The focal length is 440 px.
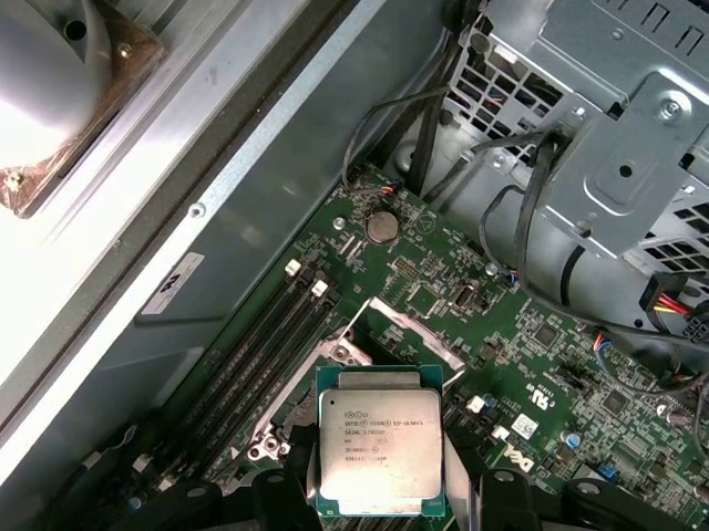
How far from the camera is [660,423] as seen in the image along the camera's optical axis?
0.880 ft

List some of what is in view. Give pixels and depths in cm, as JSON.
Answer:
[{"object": "cpu cover", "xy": [412, 330], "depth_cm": 27.6}]

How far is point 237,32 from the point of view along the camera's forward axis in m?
0.310

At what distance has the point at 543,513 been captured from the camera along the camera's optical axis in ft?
0.321

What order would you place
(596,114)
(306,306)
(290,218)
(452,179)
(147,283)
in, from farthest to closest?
1. (452,179)
2. (306,306)
3. (290,218)
4. (596,114)
5. (147,283)

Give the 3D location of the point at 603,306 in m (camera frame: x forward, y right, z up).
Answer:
(0.284, 0.163, -0.023)

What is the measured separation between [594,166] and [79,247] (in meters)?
0.322

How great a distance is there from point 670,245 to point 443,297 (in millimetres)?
137

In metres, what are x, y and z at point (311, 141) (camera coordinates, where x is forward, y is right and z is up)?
(0.198, -0.019, 0.059)

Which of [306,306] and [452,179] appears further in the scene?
[452,179]

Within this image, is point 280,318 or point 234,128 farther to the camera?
point 280,318

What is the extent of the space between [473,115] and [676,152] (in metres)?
0.118

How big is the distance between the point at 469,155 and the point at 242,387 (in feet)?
0.704

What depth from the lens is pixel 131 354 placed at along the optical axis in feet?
0.603

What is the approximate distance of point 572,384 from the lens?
270 mm

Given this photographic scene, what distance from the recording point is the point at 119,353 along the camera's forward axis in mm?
172

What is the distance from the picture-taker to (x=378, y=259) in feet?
0.922

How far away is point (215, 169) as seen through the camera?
0.438 ft
